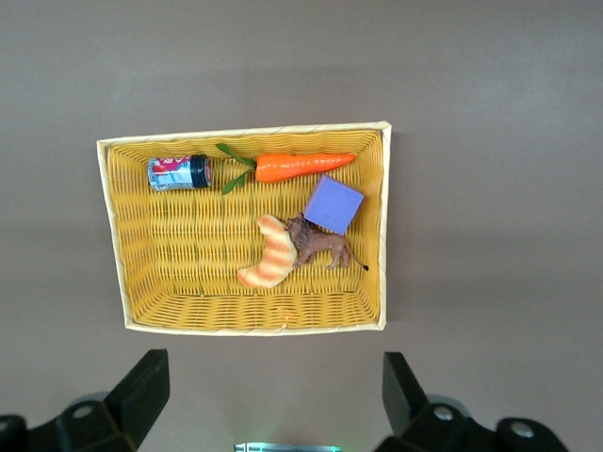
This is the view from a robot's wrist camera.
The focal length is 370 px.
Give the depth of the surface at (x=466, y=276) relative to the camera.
around 56.8 cm
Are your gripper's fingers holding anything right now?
No, they're empty.
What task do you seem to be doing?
I seem to be picking items out of a container or placing them into it.
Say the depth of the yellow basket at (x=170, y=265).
around 57.6 cm
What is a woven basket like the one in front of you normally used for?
It is normally used for holding or carrying things.
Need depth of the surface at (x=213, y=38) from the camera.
around 50.6 cm
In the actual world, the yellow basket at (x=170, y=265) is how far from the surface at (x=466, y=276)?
around 46.7 cm
